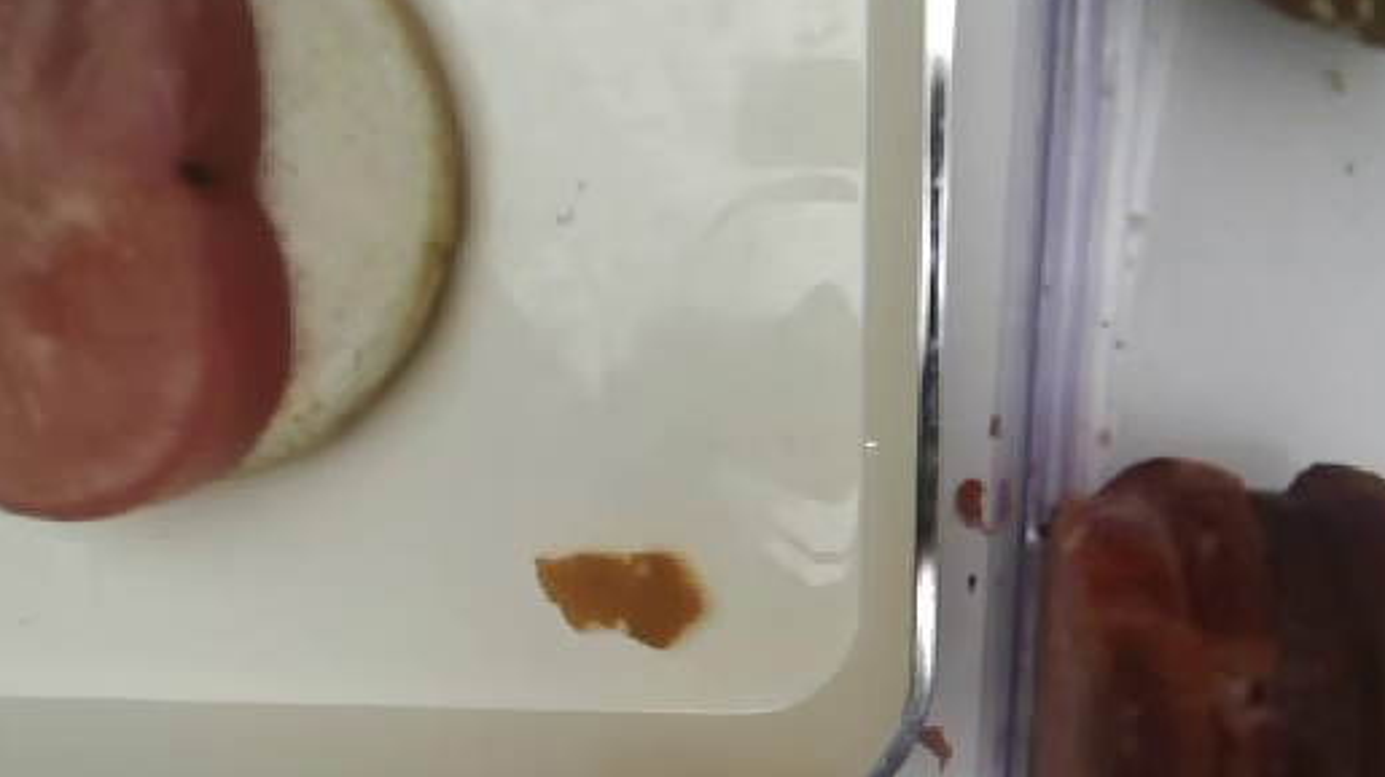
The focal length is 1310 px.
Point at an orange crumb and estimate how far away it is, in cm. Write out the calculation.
Pixel: (619, 595)
Opposite edges: (553, 603), (706, 597)
Span in the image = sqrt((706 - 553)**2 + (603 - 597)**2) = 153 px
True span ~ 2.4 cm
Depth = focal length * true span / span in the image = 1310 * 2.4 / 153 = 20.5 cm
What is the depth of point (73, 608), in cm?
21.1
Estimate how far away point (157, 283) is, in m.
0.168
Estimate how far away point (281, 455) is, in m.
0.187
